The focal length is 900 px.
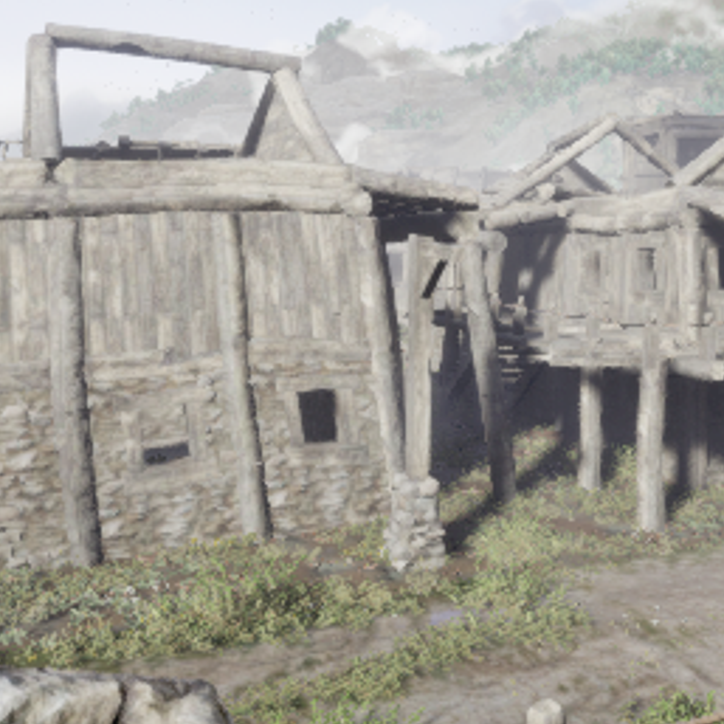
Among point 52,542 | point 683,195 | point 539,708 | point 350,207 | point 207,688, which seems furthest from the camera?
point 683,195

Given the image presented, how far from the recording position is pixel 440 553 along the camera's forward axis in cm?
1371

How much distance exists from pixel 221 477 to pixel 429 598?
13.0 feet

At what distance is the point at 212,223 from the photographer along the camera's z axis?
566 inches

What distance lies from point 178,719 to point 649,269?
56.9 feet

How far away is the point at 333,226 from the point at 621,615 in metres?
7.41

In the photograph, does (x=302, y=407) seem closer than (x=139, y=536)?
No

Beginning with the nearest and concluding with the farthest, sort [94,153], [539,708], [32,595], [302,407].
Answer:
[539,708], [32,595], [302,407], [94,153]

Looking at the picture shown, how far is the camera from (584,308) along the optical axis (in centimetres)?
2152

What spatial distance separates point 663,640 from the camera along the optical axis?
11027 millimetres

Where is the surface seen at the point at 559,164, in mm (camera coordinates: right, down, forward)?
(6183, -6189, 26943)

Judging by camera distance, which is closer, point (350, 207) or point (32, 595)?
point (32, 595)

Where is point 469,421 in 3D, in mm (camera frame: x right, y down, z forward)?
(2830, 1369, 23328)

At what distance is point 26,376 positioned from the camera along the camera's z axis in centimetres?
1357

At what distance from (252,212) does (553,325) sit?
23.5ft

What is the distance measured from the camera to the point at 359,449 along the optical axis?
50.6 ft

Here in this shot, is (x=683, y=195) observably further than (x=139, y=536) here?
Yes

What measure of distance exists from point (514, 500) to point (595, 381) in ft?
9.23

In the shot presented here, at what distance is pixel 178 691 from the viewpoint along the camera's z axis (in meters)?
3.81

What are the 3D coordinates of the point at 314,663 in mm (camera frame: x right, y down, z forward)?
(-451, 3199, 10636)

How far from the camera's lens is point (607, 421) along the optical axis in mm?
20573

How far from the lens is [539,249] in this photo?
2367 cm

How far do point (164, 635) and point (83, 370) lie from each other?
14.2ft
